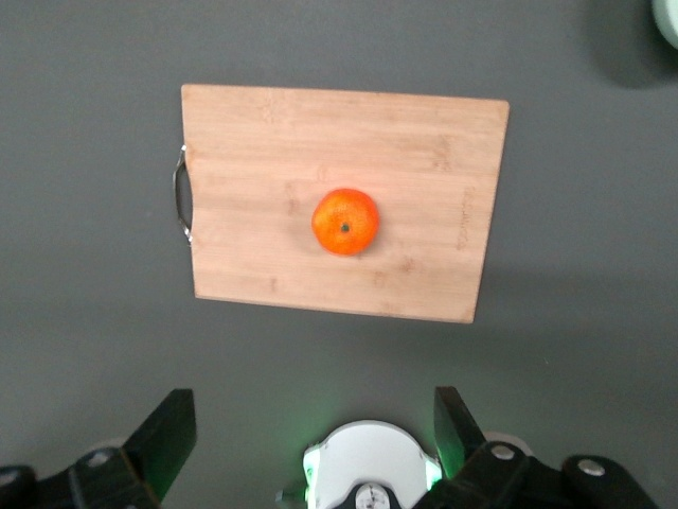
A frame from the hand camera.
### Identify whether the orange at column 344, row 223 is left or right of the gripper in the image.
I'm going with right.

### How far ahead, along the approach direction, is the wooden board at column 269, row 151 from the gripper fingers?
That'd be 11.1 in.

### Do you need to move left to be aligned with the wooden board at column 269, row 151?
Yes.

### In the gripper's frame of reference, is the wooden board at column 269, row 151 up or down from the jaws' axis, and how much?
You'd move 6.0 in up.

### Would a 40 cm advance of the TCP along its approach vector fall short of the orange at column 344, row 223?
No.

